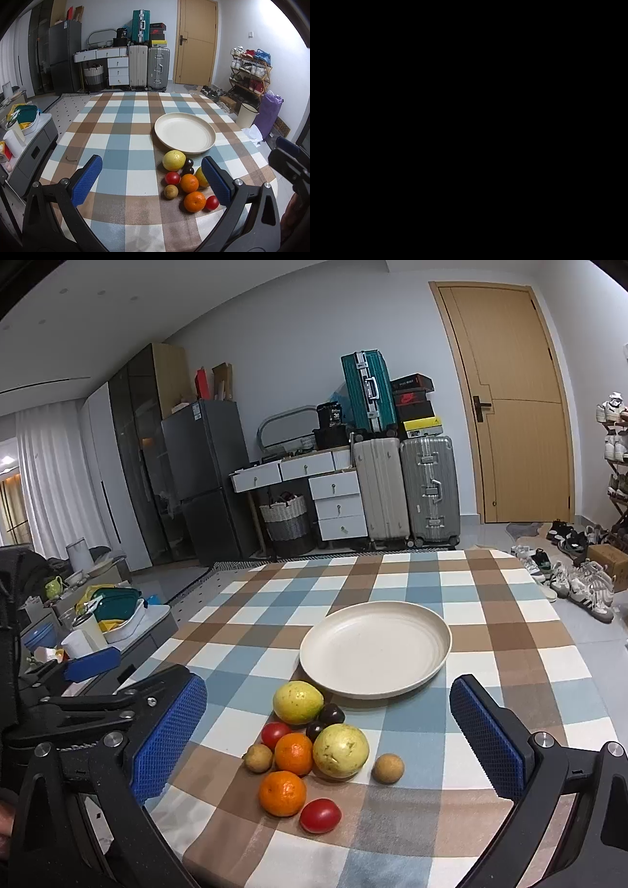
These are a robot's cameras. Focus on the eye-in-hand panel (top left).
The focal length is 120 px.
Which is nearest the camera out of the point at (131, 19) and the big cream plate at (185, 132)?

The big cream plate at (185, 132).

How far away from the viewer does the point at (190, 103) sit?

0.6 m.

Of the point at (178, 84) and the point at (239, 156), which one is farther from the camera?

The point at (178, 84).

